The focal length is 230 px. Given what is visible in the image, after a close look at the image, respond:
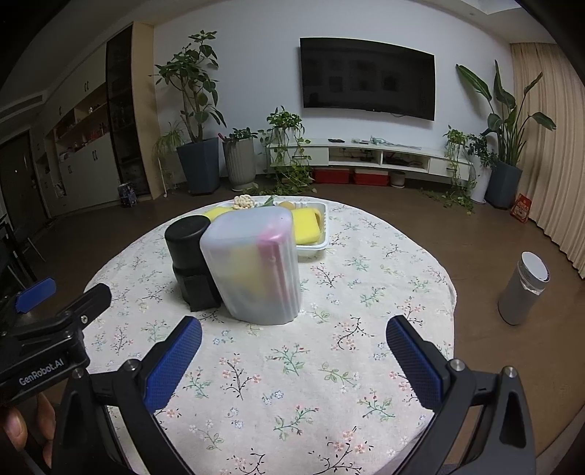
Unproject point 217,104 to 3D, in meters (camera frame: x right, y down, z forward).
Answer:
(-0.755, -1.497, 1.783)

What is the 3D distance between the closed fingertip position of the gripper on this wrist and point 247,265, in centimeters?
11.5

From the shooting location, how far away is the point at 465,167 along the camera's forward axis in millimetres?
1597

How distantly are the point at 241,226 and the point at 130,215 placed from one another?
2.361 meters

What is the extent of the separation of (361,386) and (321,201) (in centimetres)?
48.3

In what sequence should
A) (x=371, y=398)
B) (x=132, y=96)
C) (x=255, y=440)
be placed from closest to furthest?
(x=255, y=440)
(x=371, y=398)
(x=132, y=96)

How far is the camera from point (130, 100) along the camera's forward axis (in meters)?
1.477

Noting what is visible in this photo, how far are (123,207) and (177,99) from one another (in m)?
1.417

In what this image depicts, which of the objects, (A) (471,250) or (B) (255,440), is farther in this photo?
(A) (471,250)

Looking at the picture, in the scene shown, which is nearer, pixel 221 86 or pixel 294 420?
pixel 294 420

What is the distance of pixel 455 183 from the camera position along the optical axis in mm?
1770

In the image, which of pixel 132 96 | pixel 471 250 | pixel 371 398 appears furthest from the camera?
pixel 132 96

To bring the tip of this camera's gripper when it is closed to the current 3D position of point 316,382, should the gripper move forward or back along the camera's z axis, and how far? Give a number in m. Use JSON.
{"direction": "forward", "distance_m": 0.081}

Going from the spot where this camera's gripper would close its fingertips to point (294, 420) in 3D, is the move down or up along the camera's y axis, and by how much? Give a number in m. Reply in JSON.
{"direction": "down", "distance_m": 0.127}

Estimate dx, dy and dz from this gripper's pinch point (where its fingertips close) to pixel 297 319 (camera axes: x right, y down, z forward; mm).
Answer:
(4, 49, 153)

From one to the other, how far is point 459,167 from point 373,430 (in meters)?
2.348

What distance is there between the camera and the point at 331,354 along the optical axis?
0.237 m

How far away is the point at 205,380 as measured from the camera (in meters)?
0.211

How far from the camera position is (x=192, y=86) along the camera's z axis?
1.567 metres

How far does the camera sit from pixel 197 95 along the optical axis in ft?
5.356

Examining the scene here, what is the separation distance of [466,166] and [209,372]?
8.114ft

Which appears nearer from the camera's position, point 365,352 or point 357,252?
point 365,352

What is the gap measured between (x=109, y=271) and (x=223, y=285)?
0.352 m

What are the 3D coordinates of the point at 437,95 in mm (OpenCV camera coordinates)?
(1467, -1606, 1485)

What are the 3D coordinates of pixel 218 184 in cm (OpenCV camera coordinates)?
(-76.8, -71.2, 213.6)

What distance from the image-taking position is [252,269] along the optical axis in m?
0.233

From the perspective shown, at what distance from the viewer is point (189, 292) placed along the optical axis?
0.929 feet
